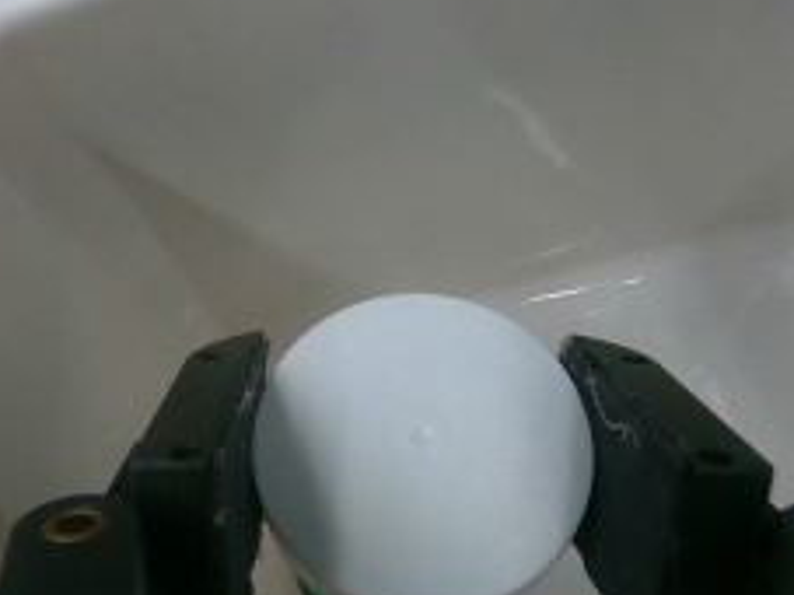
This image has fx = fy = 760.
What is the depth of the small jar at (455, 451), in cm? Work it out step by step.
Actual span ≈ 4.0 cm
Endpoints: (266, 515), (581, 410)
Span in pixels = √((581 - 266)² + (515 - 410)²) = 332 px
Depth = focal length · actual span / span in pixels = 760 · 4.0 / 332 = 9.2 cm
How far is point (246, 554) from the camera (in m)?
0.084
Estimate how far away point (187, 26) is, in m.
0.101
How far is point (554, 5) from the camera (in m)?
0.119
